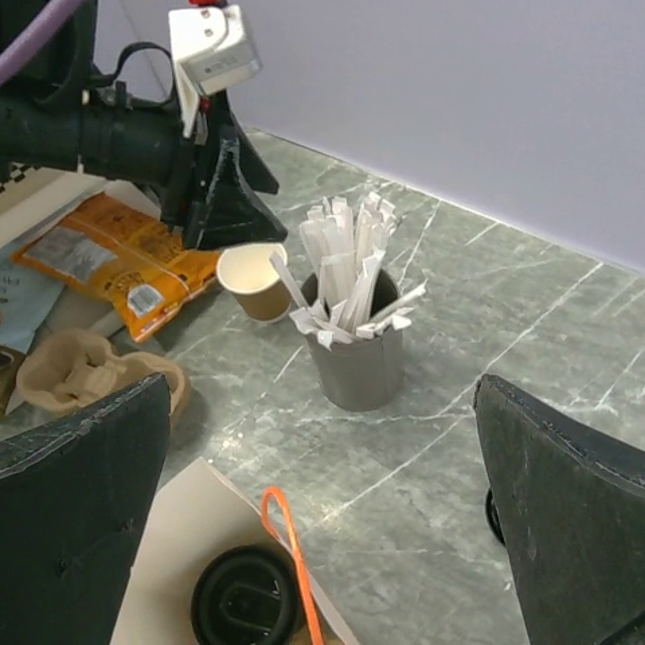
Q: Which way to the black lid from the tool tip, left or right? Answer in JSON.
A: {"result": "left"}
Q: At what distance from the camera does the black lid appear, in centimetres? Answer in JSON.
A: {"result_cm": 41.7}
